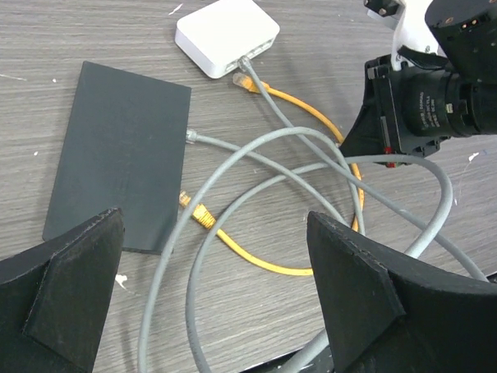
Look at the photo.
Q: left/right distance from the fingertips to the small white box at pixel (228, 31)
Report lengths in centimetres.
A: right by 1.2
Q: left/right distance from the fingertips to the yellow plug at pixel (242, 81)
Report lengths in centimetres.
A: right by 2.7
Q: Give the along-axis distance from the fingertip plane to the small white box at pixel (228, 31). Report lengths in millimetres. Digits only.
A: 281
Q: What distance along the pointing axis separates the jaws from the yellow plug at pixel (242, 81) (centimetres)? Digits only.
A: 24.8
